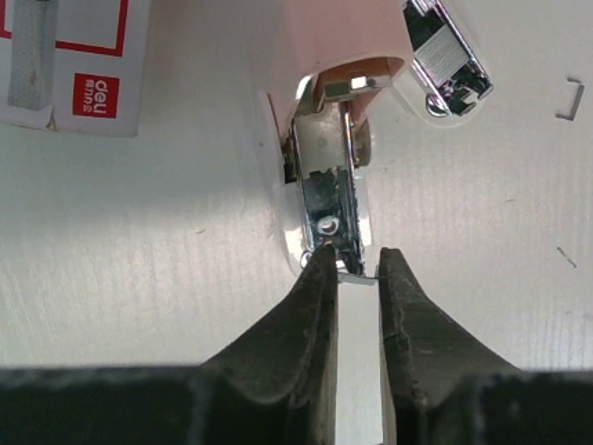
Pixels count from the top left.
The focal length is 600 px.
Prompt: Estimate the distance between the camera and the spot at pixel [42, 332]. [cm] Return JSON.
Response: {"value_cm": 18.3}

Prompt: Do you think the spot at pixel [188, 24] or the spot at pixel [208, 347] is closer to the camera? Return JSON.
Response: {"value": "spot at pixel [188, 24]"}

Prompt: What's the camera's distance to the spot at pixel [196, 270]? [cm] Return JSON.
Response: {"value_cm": 18.5}

Prompt: What's the distance to the spot at pixel [588, 263] from the camera position? [cm] Return JSON.
Response: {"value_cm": 21.4}

Prompt: Which has the larger distance to the camera, the spot at pixel [455, 353] or the spot at pixel [94, 25]? Return JSON.
Response: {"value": "spot at pixel [94, 25]"}

Prompt: Measure the spot at pixel [208, 347] to the spot at pixel [42, 332], straight line. [cm] Return JSON.
Response: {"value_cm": 4.8}

